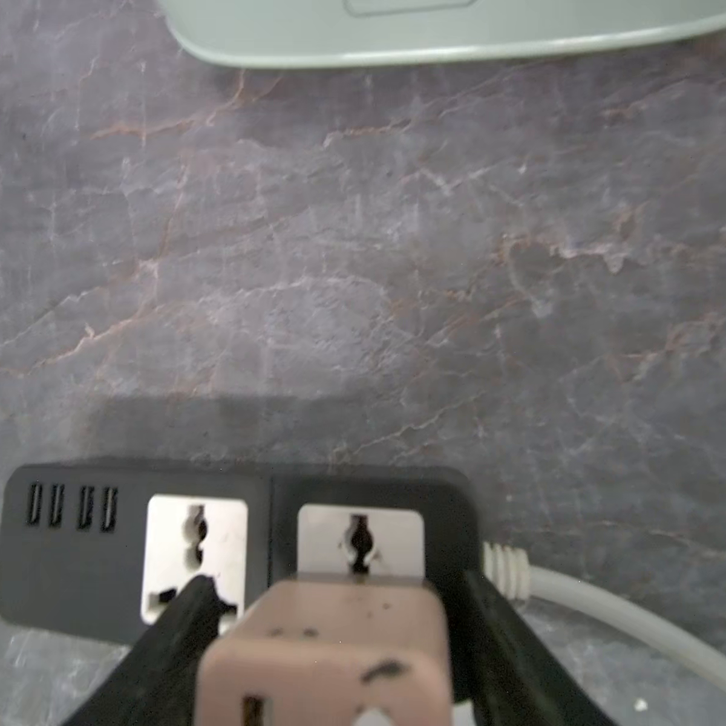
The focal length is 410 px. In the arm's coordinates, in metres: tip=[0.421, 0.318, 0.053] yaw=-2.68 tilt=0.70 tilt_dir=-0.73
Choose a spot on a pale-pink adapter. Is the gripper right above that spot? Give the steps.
Pale-pink adapter: pixel (330, 654)
Going straight down, the gripper lands at: (342, 593)
Gap right in the image: about 0.007 m, after correcting for the viewing angle (in raw pixels, the point is left of the landing spot)
Gap up in the image: about 0.000 m
Image right, in the arm's axes = (cos(yaw), sin(yaw)) = (cos(-2.68), sin(-2.68)) = (-0.895, -0.445)
Image up, in the arm's axes = (-sin(yaw), cos(yaw)) = (0.445, -0.895)
Move = gap right * image right + gap up * image up = 0.007 * (-0.895, -0.445) + 0.000 * (0.445, -0.895) = (-0.006, -0.003) m
Target = tip + move = (0.421, 0.318) + (-0.006, -0.003) = (0.415, 0.315) m
Length of the move = sqrt((-0.006)^2 + (-0.003)^2) = 0.007 m
Lined up (within 0.02 m)? 0.007 < 0.02, so yes
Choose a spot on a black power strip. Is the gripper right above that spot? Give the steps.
Black power strip: pixel (72, 554)
Going straight down, the gripper lands at: (342, 593)
Gap right in the image: about -0.093 m
Gap up in the image: about -0.002 m
Image right, in the arm's axes = (cos(yaw), sin(yaw)) = (cos(-2.68), sin(-2.68)) = (-0.895, -0.445)
Image up, in the arm's axes = (-sin(yaw), cos(yaw)) = (0.445, -0.895)
Move = gap right * image right + gap up * image up = -0.093 * (-0.895, -0.445) + (-0.002) * (0.445, -0.895) = (0.082, 0.043) m
Target = tip + move = (0.421, 0.318) + (0.082, 0.043) = (0.503, 0.361) m
Length of the move = sqrt(0.082^2 + 0.043^2) = 0.093 m
Lined up (within 0.02 m)? 0.093 >= 0.02, so no
